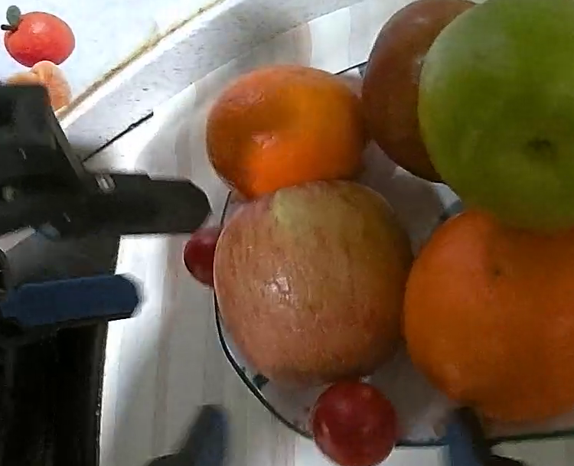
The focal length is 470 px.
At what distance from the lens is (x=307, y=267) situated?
0.129m

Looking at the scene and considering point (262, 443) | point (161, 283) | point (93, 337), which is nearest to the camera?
point (262, 443)

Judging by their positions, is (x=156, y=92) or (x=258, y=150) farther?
(x=156, y=92)

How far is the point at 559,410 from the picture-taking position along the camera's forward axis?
10.1cm

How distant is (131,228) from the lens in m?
0.128

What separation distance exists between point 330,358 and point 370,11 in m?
0.211

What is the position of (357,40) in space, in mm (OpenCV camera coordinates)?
(37, -110, 251)

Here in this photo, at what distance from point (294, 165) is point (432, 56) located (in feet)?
0.237

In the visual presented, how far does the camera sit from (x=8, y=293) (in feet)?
0.522

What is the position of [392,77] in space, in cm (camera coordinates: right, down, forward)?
(3.1, -4.9, 13.8)

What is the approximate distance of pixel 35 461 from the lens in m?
0.283

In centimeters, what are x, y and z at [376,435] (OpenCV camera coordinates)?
(2.3, 5.3, 11.5)

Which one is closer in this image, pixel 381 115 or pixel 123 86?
pixel 381 115

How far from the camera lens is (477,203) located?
0.095 meters

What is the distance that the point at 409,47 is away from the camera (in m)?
0.135

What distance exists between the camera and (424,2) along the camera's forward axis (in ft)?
0.458

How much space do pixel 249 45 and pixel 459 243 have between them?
0.779ft

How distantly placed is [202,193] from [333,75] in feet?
0.223

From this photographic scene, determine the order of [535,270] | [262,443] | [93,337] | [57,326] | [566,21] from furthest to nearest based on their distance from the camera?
[93,337] → [262,443] → [57,326] → [535,270] → [566,21]

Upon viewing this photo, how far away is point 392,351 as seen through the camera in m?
0.138

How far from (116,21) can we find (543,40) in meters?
0.295

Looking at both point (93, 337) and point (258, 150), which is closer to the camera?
point (258, 150)

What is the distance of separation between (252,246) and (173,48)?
0.728 ft
